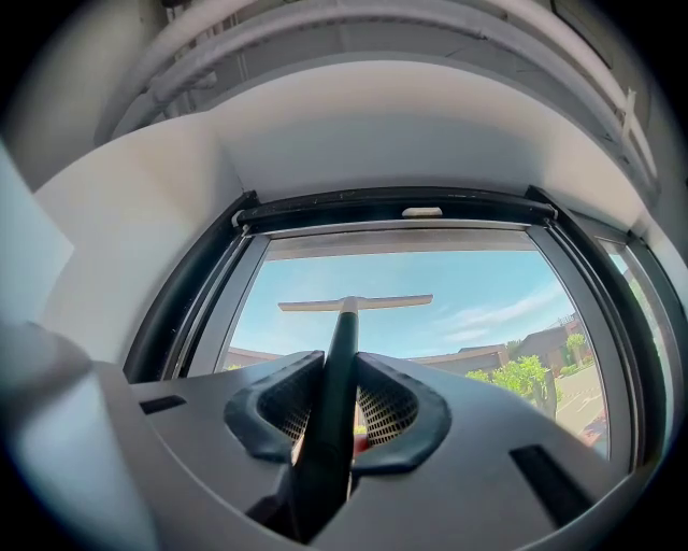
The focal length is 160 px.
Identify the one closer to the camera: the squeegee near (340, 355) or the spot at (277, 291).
squeegee near (340, 355)
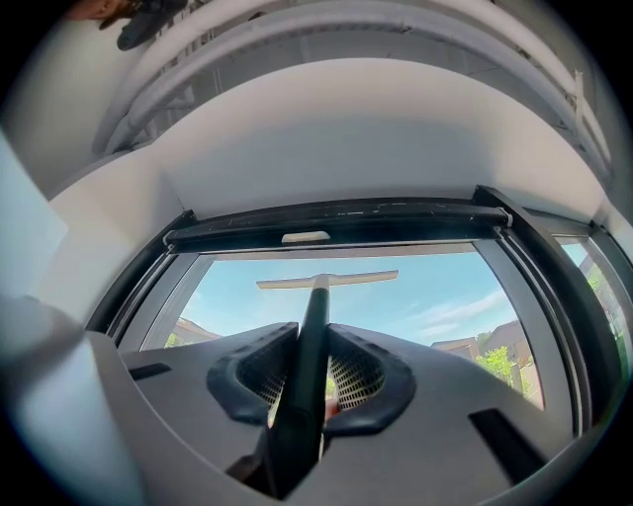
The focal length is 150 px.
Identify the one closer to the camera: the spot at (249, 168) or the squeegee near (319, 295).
squeegee near (319, 295)
